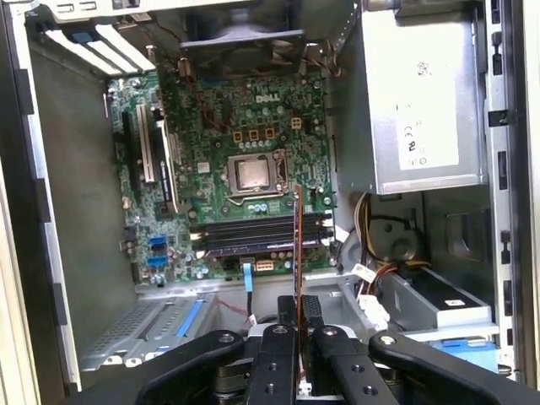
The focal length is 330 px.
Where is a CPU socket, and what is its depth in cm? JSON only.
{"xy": [256, 173], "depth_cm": 37.9}
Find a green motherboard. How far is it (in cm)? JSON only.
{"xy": [246, 139], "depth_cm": 38.0}
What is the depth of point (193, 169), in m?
0.382
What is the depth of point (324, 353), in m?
0.103
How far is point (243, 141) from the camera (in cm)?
38.0
